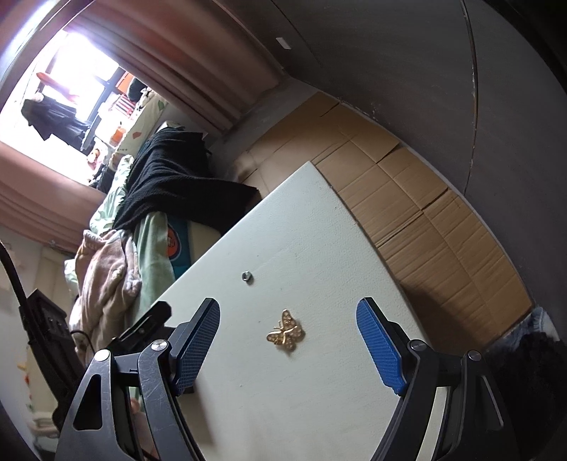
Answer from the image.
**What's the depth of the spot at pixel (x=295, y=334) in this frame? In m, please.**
0.203

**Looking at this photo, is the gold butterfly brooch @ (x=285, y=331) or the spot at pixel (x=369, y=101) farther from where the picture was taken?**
spot at pixel (x=369, y=101)

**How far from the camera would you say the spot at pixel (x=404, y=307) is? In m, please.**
0.153

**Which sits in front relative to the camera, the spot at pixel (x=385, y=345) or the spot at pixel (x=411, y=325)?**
spot at pixel (x=385, y=345)

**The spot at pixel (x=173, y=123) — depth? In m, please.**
1.115

